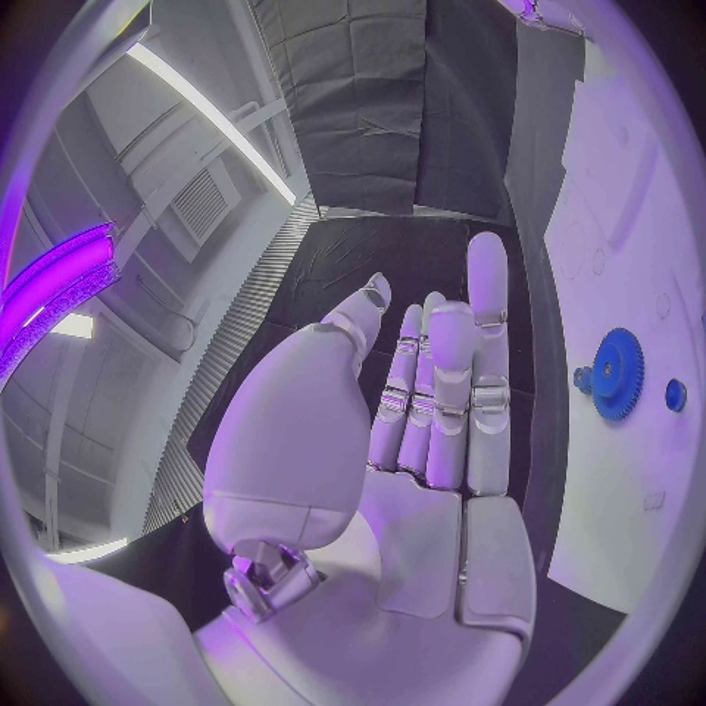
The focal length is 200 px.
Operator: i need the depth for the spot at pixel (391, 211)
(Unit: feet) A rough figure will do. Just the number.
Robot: 4
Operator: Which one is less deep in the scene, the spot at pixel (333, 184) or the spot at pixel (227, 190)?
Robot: spot at pixel (333, 184)
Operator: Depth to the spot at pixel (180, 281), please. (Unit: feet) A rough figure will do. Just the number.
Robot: 4
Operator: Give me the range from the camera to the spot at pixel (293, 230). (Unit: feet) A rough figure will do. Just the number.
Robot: 5
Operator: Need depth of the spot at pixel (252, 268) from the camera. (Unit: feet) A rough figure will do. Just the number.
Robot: 5
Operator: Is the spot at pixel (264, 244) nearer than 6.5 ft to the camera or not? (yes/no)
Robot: Yes
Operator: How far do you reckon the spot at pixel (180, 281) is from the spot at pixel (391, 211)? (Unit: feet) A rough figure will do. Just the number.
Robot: 6
